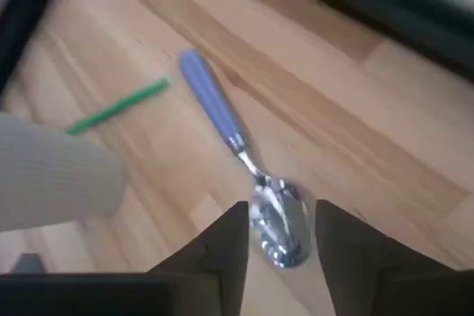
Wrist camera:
Q1. How much left-right adjustment before the fingers are lined up with the spoon near (272, 219), in centimetres?
A1. 0.2 centimetres left

Q2. Compute the distance along the gripper's forward axis from the finger tips to the spoon near (272, 219).
A) 2.4 centimetres
B) 3.8 centimetres
A2. B

